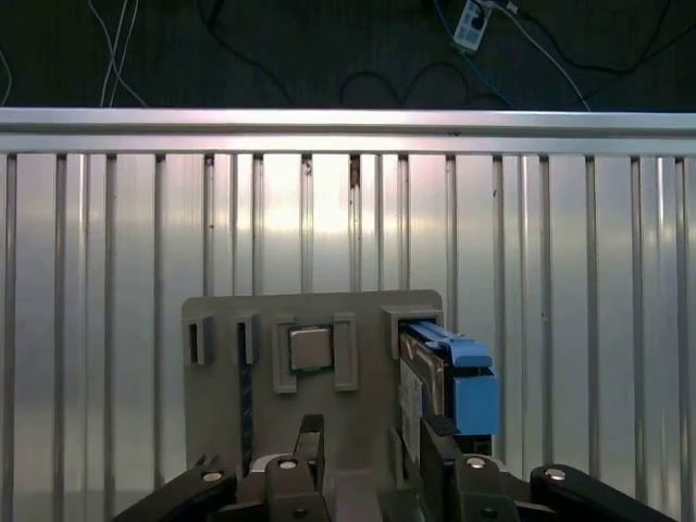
(1) In the camera's frame, with x right, y down, z forward, what is the (x, y, z) position of the disk in m?
Solution: [0.046, 0.050, 0.198]
(2) pos of the small square chip relative to cam, x right, y down, z forward, in m
Solution: [-0.028, 0.063, 0.334]
